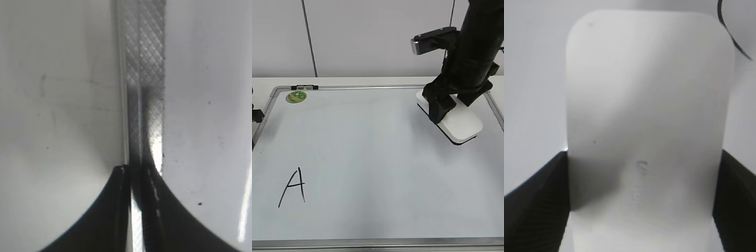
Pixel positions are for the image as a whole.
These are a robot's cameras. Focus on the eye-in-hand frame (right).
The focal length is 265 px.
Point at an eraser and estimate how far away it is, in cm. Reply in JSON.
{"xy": [647, 127], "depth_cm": 9.9}
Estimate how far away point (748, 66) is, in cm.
22.1
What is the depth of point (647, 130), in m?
0.099
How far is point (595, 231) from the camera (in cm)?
11.1
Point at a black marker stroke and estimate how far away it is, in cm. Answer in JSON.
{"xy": [720, 8], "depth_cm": 21.2}
